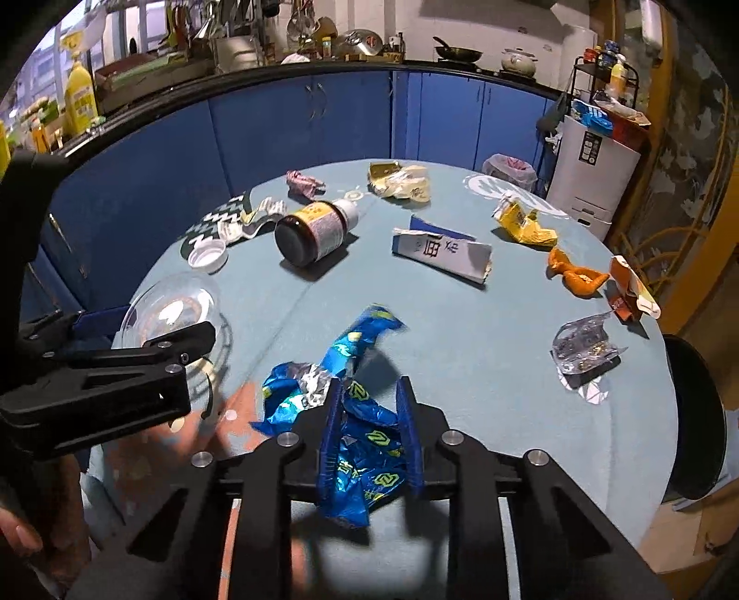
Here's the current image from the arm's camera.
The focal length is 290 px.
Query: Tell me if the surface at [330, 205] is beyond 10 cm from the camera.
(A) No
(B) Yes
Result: B
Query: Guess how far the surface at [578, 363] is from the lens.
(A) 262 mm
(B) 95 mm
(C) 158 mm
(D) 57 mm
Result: C
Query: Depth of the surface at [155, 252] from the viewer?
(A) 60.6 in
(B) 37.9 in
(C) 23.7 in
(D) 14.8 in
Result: D
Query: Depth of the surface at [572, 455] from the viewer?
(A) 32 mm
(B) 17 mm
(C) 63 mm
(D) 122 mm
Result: D
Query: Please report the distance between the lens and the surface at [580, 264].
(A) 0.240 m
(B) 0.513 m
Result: A
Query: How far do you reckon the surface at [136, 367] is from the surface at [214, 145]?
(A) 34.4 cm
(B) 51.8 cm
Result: B
